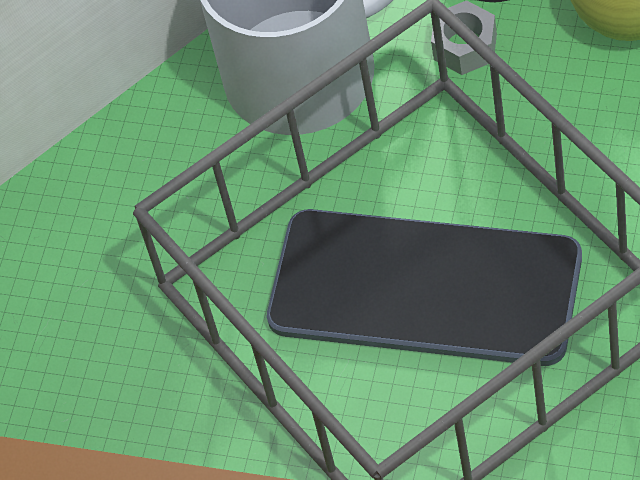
Q1. Find the depth of the spot at (372, 251). A rough figure will do. Tell me briefly.
A1. It's 1.3 meters away.

Q2. depth of the nut located at (461, 52)
A rough figure will do. Tell me briefly.
A2. Around 1.3 meters.

Q3. Estimate the real-world distance between the spot at (173, 24) and the phone located at (423, 285). A rough figure will do. Tell me briefly.
A3. About 0.2 meters, straight-line.

Q4. depth from camera for the spot at (156, 313)
A rough figure will do. Tell me briefly.
A4. I'd say 1.3 meters.

Q5. Give the 3D distance separating the nut located at (461, 52) and the spot at (605, 300). A rough figure will do. Tell me briefly.
A5. My estimate is 0.2 meters.

Q6. Do you think the spot at (173, 24) or the spot at (287, 377) is closer to the camera? Tell me briefly.
A6. The closer one is the spot at (287, 377).

Q7. From this vantage point, how far off is the phone located at (423, 285)? A rough figure will do. Tell me briefly.
A7. Approximately 1.3 meters.

Q8. distance camera the spot at (534, 298)
A rough figure will do. Tell me briefly.
A8. The camera is 1.3 meters from the spot at (534, 298).

